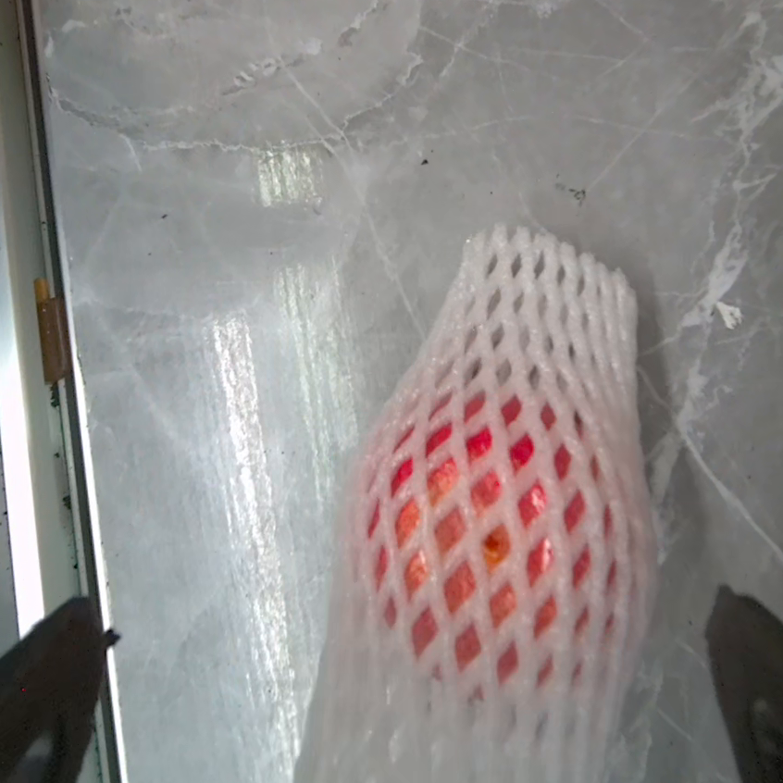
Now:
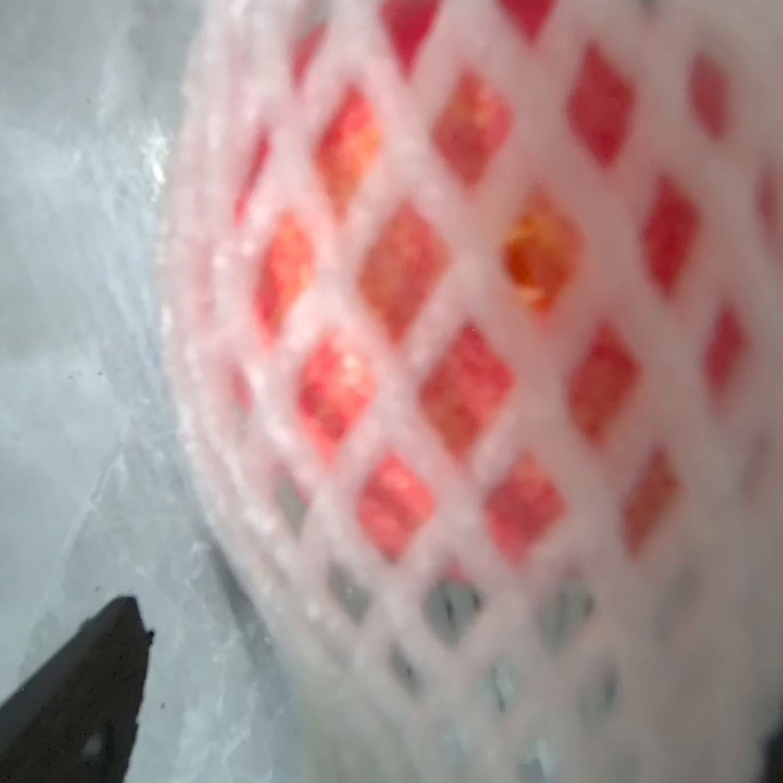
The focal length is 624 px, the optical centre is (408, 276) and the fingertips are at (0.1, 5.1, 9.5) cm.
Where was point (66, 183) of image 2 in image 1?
[290, 338]
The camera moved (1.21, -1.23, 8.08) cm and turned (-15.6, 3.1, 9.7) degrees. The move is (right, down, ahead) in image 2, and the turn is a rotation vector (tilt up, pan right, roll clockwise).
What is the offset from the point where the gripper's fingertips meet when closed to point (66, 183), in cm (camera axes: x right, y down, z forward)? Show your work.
Same point in image 1: (290, 338)
Lens distortion: small
Corrected for the turn = (290, 338) rotated by (15.6, -3.1, -9.7) degrees = (252, 190)
Parallax in x = 252 − 66 = 186 px
Pixels from centre = 252 − 408 = -156 px
Depth = (focal length × move right − pixels from centre × move ahead) ÷ parallax = (624 × 1.21 − (-156) × 8.08) ÷ 186 = (755.04 − (-1260.48)) ÷ 186 = 2015.52 ÷ 186 = 10.8 cm
Right of the camera = (x − centre x) × depth ÷ focal length = (66 − 408) × 10.8 ÷ 624 = -5.9 cm
Down from the camera = (y − centre y) × depth ÷ focal length = (183 − 276) × 10.8 ÷ 624 = -1.6 cm
From the fingertips = (right, down, depth) − fingertips = (-5.9, -1.6, 10.8) − (0.1, 5.1, 9.5) = (-6.0, -6.7, 1.3) cm
Between the fingers? no
